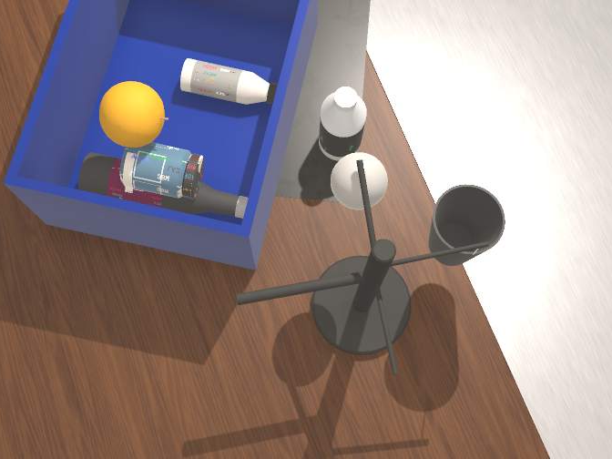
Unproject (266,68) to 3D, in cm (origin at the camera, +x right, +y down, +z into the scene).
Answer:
(-5.9, -24.2, 119.0)

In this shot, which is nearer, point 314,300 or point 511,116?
point 314,300

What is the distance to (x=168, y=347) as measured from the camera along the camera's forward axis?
1.07m

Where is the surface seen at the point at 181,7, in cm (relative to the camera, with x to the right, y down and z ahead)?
(-19.0, -34.0, 121.7)

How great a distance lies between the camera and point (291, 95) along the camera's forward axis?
1.07 meters

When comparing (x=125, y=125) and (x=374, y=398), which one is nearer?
(x=125, y=125)

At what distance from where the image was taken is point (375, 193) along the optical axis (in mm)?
889

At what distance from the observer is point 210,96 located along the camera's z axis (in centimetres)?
117.5

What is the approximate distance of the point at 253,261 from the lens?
1058 millimetres

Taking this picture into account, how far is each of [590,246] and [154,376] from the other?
3.744ft

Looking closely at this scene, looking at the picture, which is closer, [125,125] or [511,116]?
[125,125]

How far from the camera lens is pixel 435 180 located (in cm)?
183.4

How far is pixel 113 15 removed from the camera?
1.16 meters

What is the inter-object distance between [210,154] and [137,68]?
17.7 centimetres

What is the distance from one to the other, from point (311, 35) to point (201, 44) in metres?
0.17

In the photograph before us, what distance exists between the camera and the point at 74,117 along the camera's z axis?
3.606 feet

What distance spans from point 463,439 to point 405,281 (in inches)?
8.92
